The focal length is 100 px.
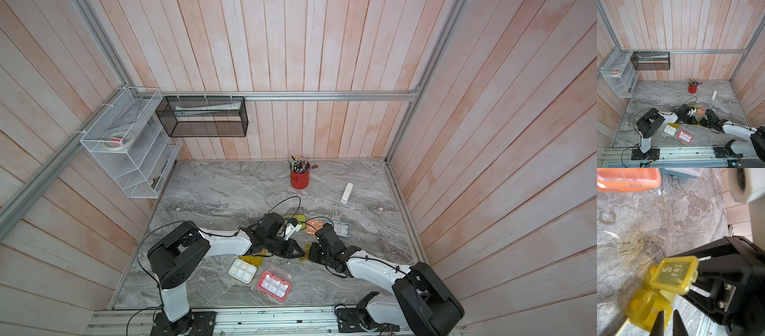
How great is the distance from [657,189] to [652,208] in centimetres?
2.6

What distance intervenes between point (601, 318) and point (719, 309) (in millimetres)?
105

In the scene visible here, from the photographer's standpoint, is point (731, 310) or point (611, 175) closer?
point (611, 175)

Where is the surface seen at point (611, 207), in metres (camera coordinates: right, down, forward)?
(-0.059, -0.035, 0.082)

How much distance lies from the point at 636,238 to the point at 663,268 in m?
0.04

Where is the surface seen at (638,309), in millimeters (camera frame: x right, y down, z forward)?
(-37, 47, 84)

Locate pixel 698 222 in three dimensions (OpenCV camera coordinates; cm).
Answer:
(3.5, -5.8, 22.4)

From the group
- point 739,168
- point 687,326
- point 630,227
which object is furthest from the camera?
point 687,326

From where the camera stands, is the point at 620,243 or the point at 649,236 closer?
the point at 620,243

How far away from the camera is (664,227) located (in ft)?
0.45

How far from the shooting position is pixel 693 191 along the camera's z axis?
0.21 m

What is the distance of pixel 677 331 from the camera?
0.218ft

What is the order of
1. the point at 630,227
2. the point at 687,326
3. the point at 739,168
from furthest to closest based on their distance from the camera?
1. the point at 687,326
2. the point at 630,227
3. the point at 739,168

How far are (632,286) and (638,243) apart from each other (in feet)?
0.13

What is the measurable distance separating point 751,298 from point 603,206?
13.6 cm

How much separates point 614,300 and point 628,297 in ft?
0.04

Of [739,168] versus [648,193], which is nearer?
[739,168]

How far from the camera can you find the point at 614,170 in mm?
74

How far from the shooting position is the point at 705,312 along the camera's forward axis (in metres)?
0.11

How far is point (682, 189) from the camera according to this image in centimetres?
17.2

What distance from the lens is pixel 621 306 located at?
0.09 meters

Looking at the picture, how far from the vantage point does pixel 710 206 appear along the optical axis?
0.928ft

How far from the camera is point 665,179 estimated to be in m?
0.14
